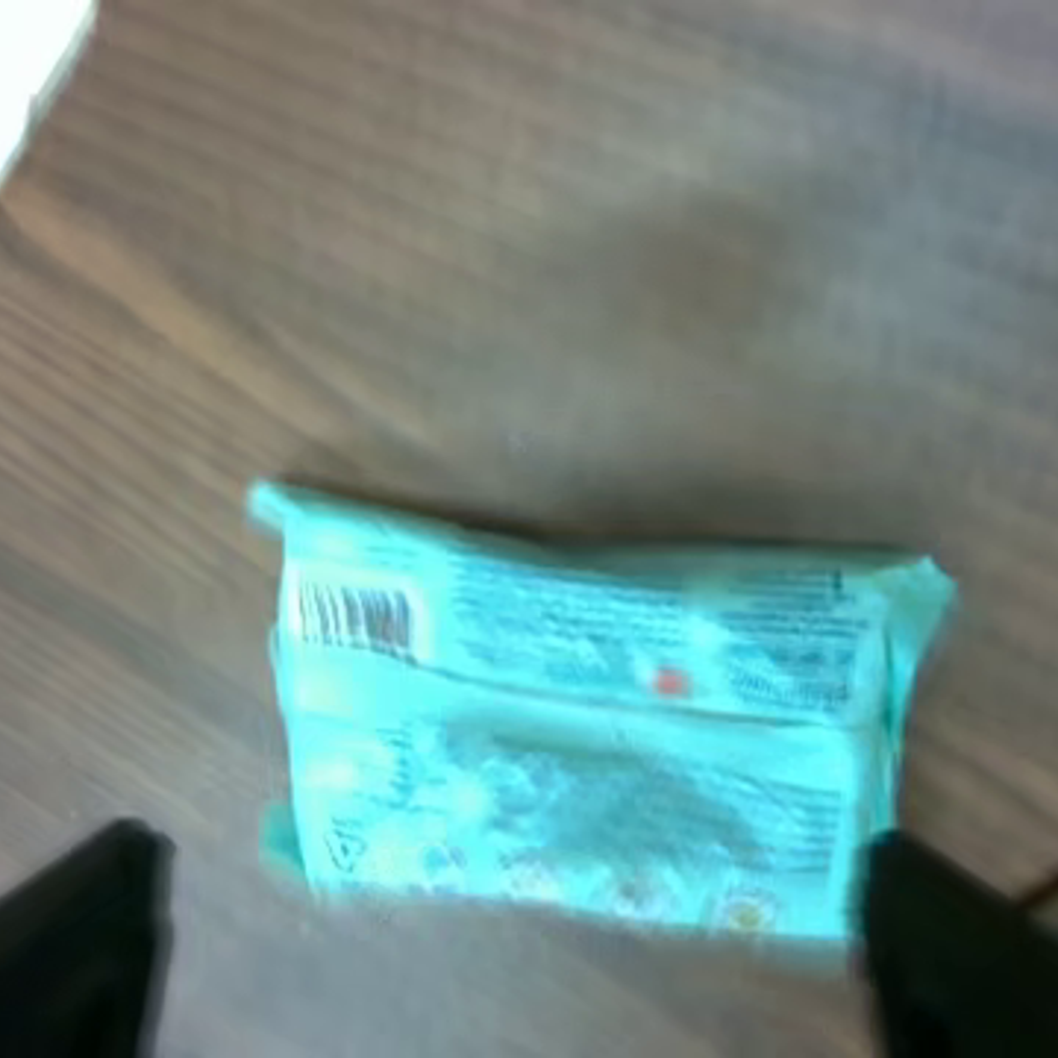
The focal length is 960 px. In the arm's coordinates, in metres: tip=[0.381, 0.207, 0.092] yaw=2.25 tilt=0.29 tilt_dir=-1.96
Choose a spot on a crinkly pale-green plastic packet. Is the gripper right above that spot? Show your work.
Crinkly pale-green plastic packet: at (595, 721)
Going straight down, the gripper lands at: (594, 648)
Error right in the image ~ 0.001 m
Error up in the image ~ -0.015 m
Image right, in the arm's axes = (cos(yaw), sin(yaw)) = (cos(2.25), sin(2.25)) = (-0.628, 0.778)
Image up, in the arm's axes = (-sin(yaw), cos(yaw)) = (-0.778, -0.628)
Move = error right * image right + error up * image up = 0.001 * (-0.628, 0.778) + (-0.015) * (-0.778, -0.628) = (0.011, 0.010) m
New position = tip + move = (0.381, 0.207) + (0.011, 0.010) = (0.392, 0.217) m
Distance to move = sqrt(0.011**2 + 0.010**2) = 0.015 m
Lined up (within 0.02 m)? 0.015 < 0.02, so yes
